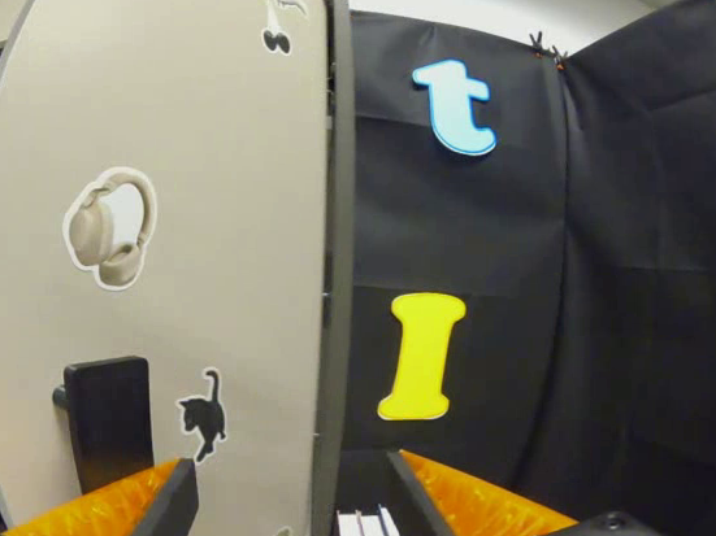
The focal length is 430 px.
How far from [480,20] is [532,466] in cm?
132.4

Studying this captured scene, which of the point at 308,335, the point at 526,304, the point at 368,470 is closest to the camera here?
the point at 308,335

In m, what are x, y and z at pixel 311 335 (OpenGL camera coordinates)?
(-0.035, -0.058, -0.310)

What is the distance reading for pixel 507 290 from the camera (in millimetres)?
879

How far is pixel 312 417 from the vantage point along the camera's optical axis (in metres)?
0.316

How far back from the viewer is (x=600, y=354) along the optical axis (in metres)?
0.768

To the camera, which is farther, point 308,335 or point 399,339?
point 399,339

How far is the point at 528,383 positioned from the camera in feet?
2.922

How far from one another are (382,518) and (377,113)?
2.750 feet

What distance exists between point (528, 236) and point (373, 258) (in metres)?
0.379

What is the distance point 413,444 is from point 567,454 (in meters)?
0.371

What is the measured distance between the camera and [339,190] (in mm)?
319

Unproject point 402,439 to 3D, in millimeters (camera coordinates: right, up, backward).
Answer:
(107, -408, -811)

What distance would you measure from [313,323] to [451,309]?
0.583m

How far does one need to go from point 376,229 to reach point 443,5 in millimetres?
787

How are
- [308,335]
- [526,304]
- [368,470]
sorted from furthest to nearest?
[526,304], [368,470], [308,335]

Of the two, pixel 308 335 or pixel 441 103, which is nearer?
pixel 308 335

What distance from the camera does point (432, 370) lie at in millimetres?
832

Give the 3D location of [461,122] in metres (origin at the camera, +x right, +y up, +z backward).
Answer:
(0.244, 0.364, -0.860)

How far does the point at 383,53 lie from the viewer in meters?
0.848

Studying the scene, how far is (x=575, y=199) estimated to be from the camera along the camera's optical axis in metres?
0.895

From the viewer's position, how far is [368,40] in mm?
846
